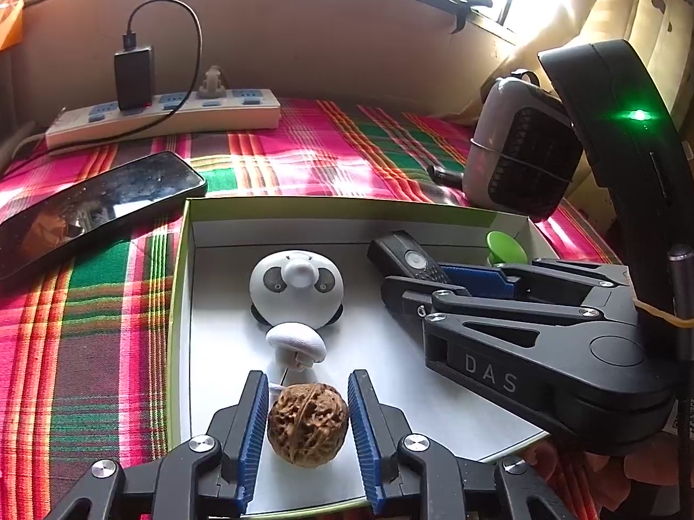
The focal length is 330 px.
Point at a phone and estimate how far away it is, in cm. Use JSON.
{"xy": [48, 232], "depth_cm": 16.2}
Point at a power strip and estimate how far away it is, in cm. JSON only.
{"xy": [245, 109], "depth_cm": 28.6}
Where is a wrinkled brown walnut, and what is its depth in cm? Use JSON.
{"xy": [307, 422], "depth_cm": 10.3}
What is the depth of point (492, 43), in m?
0.39
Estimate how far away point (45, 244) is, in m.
0.16
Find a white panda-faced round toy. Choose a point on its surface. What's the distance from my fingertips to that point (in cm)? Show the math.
Where the fingertips would meet: pixel (305, 382), depth ≈ 13.1 cm
White panda-faced round toy: pixel (293, 286), depth ≈ 15.0 cm
Ahead = object depth - fingertip depth = 15.0 - 13.1 = 1.9 cm
Right of the fingertips ≈ -0.6 cm
Down from the fingertips ≈ -3.9 cm
Distance = √(ahead² + right² + down²) = √(1.9² + (-0.6)² + (-3.9)²) = 4.4 cm
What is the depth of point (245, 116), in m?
0.29
